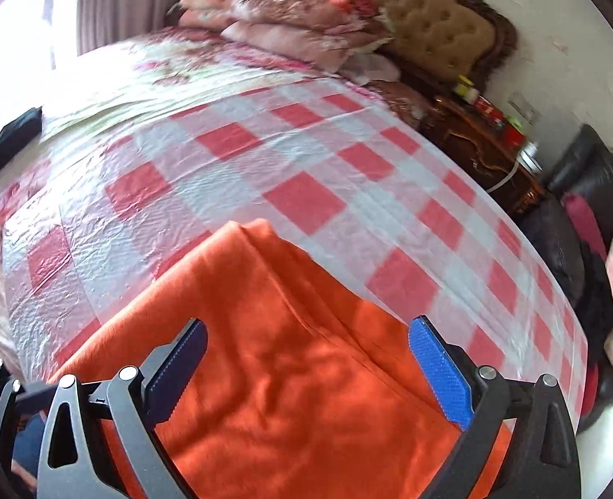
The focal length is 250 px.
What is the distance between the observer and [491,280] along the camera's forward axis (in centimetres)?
22.8

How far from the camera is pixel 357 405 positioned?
0.12 metres

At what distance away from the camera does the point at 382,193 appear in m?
0.25

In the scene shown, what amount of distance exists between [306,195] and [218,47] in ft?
3.46

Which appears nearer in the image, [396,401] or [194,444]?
[194,444]

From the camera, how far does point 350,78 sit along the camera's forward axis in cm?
78.8

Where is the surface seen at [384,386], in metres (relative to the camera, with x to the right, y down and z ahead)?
(0.046, 0.080, 0.127)

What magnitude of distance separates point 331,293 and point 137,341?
0.406 ft

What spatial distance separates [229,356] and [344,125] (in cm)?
30.8

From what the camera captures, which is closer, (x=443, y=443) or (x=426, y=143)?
(x=443, y=443)

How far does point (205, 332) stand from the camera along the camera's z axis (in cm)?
10.0

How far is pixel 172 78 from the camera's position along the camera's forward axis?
0.54 metres

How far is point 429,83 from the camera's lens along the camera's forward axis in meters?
0.92

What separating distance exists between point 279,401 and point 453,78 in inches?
52.86

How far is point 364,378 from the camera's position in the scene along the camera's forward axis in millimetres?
129

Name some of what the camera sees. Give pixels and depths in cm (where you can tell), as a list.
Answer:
- wooden nightstand (482, 152): 70.3 cm
- dark sofa (567, 227)

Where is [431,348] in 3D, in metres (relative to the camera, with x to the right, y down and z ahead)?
(0.049, 0.038, 0.084)

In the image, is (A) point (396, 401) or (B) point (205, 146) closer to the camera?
(A) point (396, 401)
